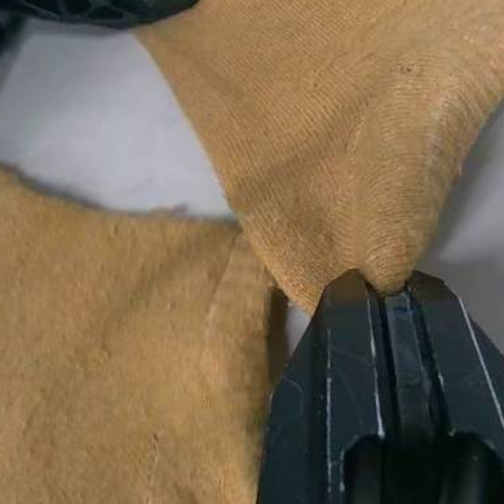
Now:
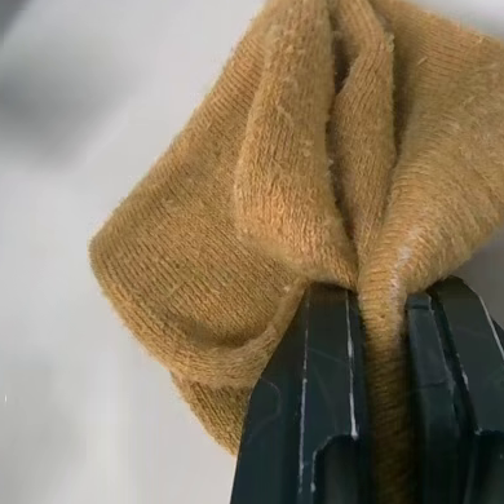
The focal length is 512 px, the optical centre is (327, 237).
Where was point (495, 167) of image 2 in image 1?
moved
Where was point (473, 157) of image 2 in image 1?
moved
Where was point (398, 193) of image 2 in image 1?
moved
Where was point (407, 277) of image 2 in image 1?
moved
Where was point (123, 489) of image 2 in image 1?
out of view
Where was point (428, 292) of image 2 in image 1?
on the gripper
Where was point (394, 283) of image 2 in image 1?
moved
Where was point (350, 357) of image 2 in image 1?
on the gripper
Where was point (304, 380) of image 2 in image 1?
on the gripper
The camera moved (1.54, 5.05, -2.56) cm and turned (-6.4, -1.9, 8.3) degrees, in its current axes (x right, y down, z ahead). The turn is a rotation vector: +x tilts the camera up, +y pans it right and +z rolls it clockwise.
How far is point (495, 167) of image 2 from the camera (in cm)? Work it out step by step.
Same point in image 1: it moved, so can't triangulate
Estimated depth ≈ 7.8 cm
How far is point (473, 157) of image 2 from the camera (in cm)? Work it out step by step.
Same point in image 1: it moved, so can't triangulate
Estimated depth ≈ 7.8 cm
